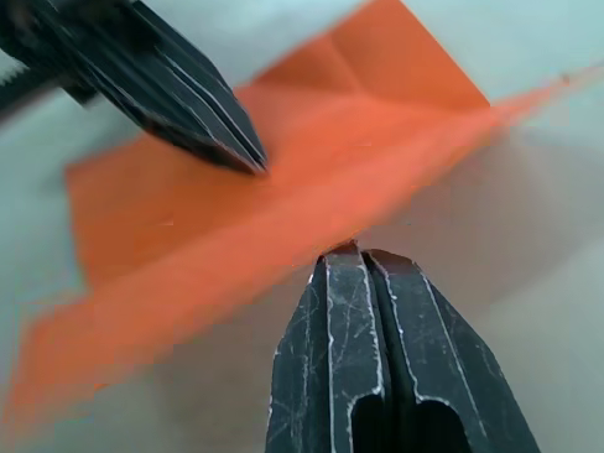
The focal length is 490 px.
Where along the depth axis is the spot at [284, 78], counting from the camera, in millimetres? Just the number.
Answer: 190
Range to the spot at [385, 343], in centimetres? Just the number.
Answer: 6.6
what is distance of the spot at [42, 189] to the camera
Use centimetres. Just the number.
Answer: 18.5
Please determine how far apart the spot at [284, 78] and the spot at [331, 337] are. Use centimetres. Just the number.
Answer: 14.6
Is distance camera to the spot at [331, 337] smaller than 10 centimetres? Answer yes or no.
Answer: Yes.
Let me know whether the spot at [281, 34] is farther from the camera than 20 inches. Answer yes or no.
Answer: No.
